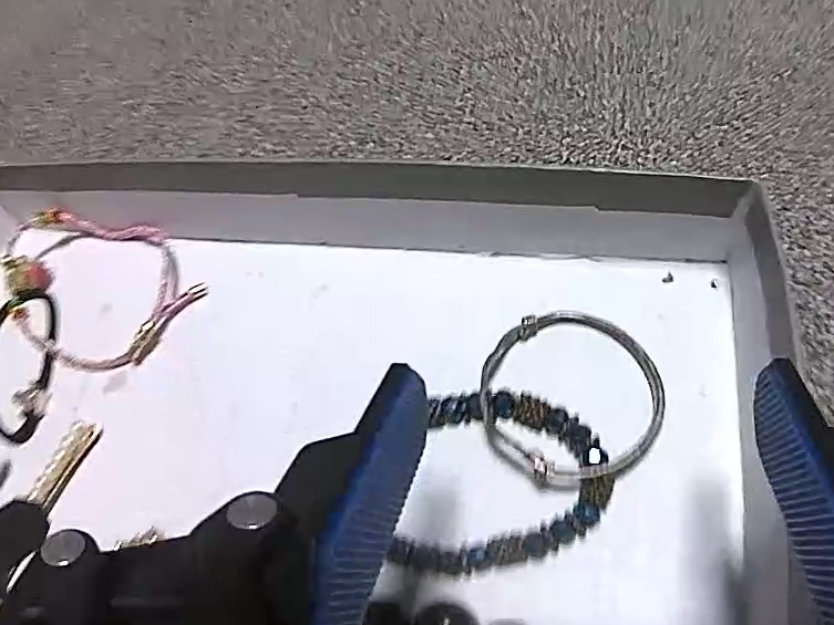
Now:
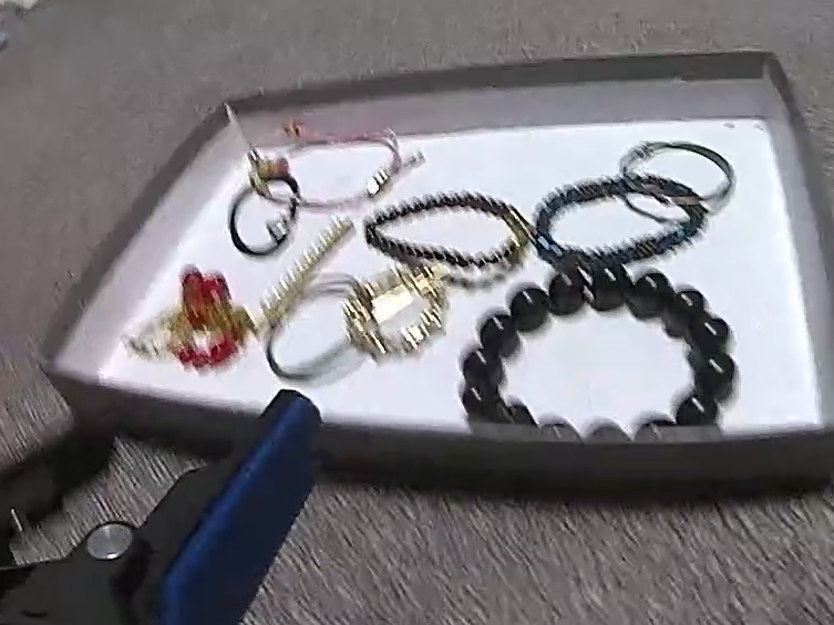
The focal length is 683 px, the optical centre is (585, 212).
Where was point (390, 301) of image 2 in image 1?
hidden
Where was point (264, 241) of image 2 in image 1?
[11, 417]
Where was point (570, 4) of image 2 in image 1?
out of view
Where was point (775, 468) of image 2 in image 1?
out of view
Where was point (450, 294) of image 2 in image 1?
hidden
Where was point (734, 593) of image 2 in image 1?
out of view
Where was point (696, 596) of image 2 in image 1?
out of view
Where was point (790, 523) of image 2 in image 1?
out of view
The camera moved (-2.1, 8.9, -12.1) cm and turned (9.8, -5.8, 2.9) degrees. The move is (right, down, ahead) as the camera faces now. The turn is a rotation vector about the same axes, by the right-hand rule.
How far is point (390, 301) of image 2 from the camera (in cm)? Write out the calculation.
Match in image 1: hidden, so can't triangulate
Depth ≈ 24.8 cm
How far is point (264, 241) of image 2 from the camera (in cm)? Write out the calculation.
Match in image 1: (11, 417)
Lens distortion: too large to triangulate
Depth ≈ 28.4 cm
